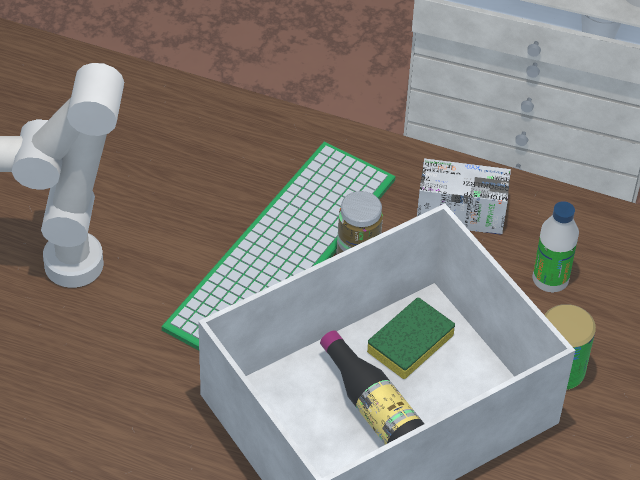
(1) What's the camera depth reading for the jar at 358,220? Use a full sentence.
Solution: In camera coordinates, the jar at 358,220 has a depth of 8.7 ft.
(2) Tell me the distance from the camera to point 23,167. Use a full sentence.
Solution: The z-distance from the camera to point 23,167 is 8.4 ft.
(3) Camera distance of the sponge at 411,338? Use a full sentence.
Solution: By my estimate, the sponge at 411,338 is 8.7 ft from the camera.
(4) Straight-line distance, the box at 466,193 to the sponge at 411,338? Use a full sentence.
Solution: distance from the box at 466,193 to the sponge at 411,338 is roughly 0.8 ft
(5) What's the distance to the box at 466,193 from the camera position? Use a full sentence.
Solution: Looking through the camera, the box at 466,193 is about 9.1 ft away.
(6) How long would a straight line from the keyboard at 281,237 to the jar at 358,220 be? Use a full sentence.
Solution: The distance of the keyboard at 281,237 from the jar at 358,220 is about 0.5 ft.
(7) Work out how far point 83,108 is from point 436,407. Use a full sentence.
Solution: Point 83,108 and point 436,407 are 2.1 ft apart.
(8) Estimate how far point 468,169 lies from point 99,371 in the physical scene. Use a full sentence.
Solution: The actual distance between point 99,371 and point 468,169 is close to 2.1 ft.
